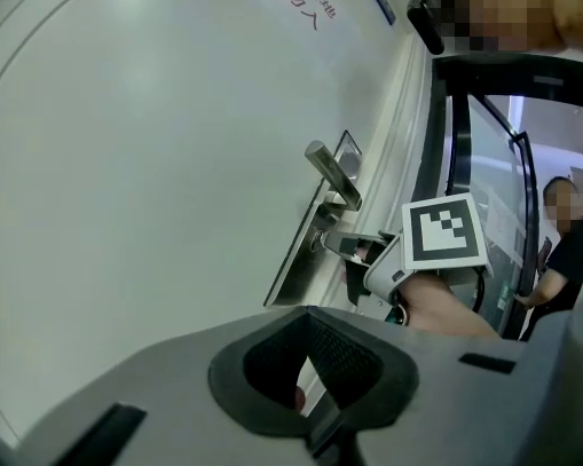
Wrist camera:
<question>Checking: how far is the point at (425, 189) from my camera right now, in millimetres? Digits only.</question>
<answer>486</answer>
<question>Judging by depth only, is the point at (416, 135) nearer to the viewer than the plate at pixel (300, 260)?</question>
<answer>No.</answer>
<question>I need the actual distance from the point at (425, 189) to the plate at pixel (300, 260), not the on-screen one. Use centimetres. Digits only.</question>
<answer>52.9</answer>
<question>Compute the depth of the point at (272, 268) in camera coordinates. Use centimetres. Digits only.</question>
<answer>25.0</answer>
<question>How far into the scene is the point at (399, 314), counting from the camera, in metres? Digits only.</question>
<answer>0.147</answer>
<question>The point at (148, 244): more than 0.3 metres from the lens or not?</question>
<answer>No.</answer>
